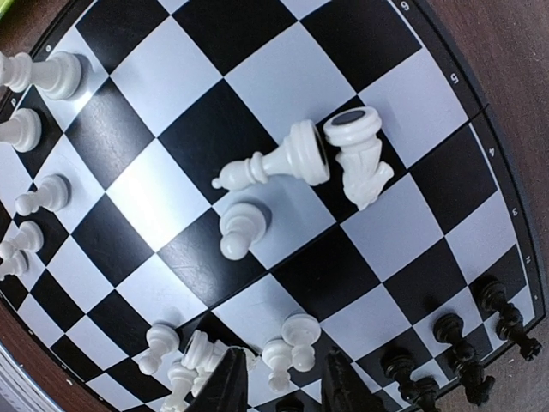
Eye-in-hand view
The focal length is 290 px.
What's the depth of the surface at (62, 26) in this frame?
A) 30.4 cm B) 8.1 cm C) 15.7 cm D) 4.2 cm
B) 8.1 cm
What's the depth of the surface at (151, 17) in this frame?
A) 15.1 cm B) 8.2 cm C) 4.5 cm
B) 8.2 cm
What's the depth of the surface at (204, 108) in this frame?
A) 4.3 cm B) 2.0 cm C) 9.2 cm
C) 9.2 cm
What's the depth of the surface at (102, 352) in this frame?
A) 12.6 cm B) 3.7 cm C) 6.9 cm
A) 12.6 cm
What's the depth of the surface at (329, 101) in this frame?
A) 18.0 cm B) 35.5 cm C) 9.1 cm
C) 9.1 cm
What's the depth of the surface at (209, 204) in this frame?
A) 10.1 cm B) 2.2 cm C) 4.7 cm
A) 10.1 cm
